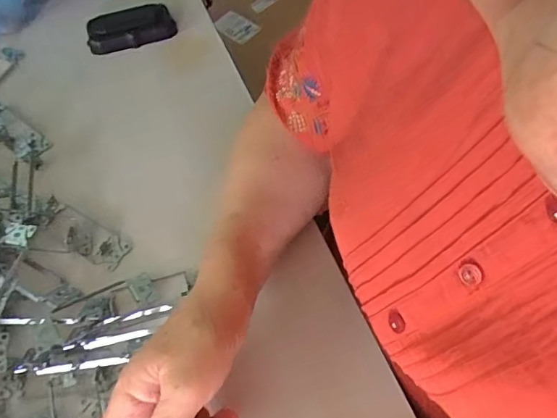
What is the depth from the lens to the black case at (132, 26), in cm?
56.3
